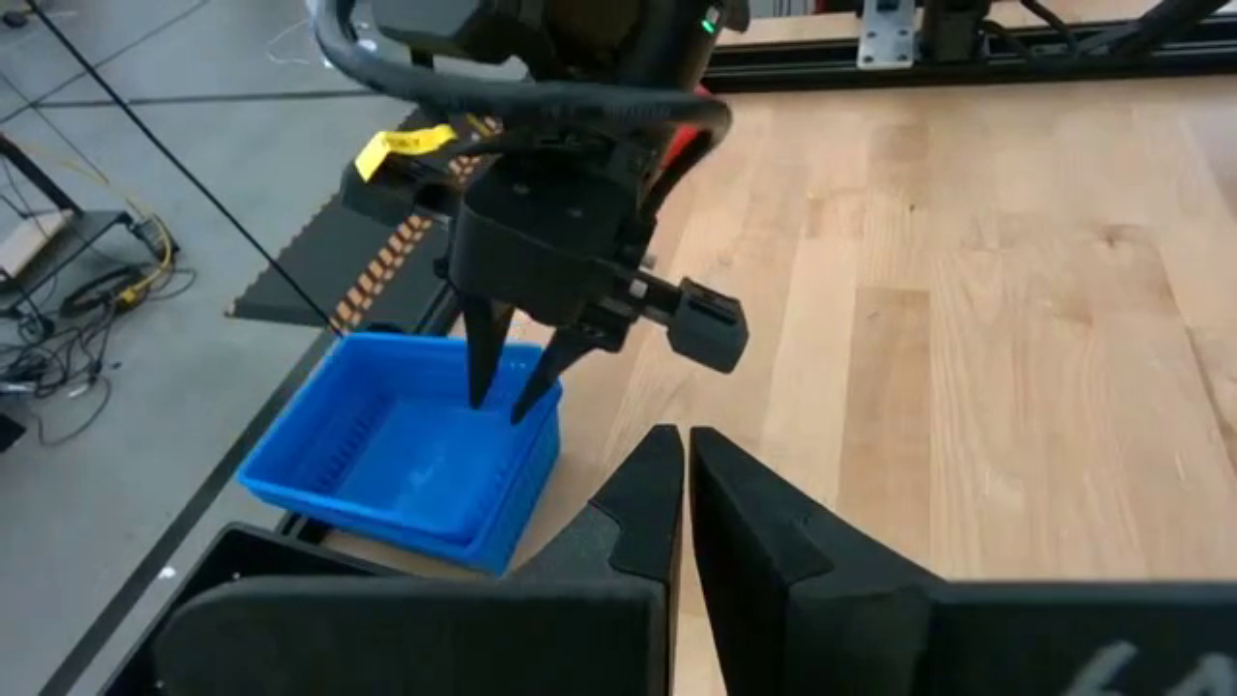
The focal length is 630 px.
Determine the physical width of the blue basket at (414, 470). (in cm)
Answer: Approximately 16 cm.
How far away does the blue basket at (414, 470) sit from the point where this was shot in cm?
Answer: Approximately 40 cm.
